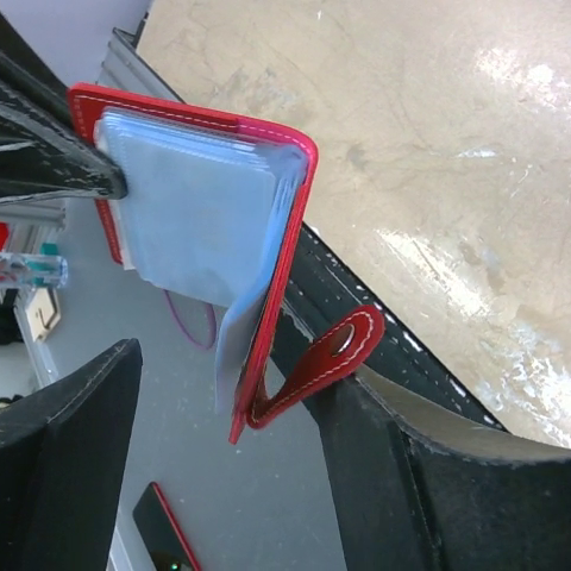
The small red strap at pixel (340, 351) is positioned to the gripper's right.
